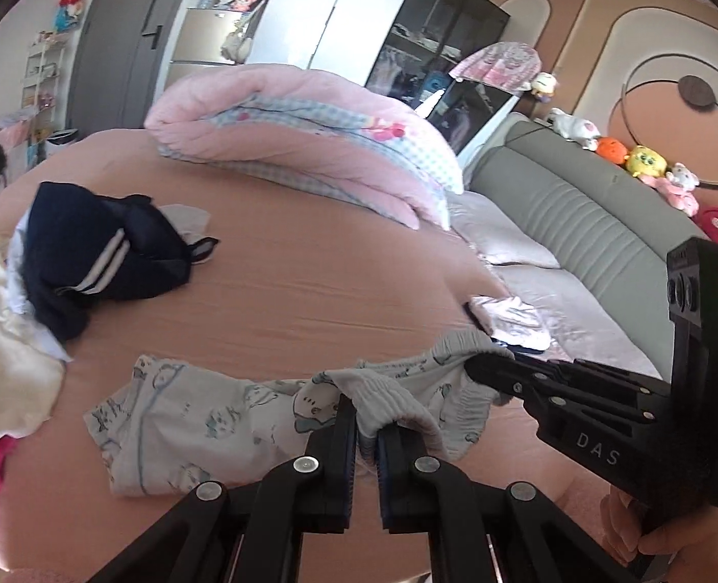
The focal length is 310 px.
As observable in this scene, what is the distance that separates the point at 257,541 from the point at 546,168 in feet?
5.17

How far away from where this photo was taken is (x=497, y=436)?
1.246ft

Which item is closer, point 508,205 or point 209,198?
point 209,198

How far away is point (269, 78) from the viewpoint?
626 millimetres

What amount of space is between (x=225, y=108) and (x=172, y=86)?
0.17 metres

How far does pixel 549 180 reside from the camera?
1138 mm

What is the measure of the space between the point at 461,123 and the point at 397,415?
254.9 centimetres

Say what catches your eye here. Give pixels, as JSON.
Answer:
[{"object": "pale printed pants", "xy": [189, 420]}]

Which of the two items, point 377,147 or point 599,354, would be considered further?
point 377,147

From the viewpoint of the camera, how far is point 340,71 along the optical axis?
63.57 inches

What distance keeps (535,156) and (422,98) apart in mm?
1063

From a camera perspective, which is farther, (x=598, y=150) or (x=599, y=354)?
(x=598, y=150)

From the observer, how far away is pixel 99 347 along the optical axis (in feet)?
0.89

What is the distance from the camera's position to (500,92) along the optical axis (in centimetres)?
188.8

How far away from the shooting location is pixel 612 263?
82.8 cm

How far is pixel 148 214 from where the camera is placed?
363 mm

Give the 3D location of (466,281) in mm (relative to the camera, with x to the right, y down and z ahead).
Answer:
(267, -27, 748)

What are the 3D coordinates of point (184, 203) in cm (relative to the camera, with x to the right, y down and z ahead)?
(-37.6, -19.9, 58.9)
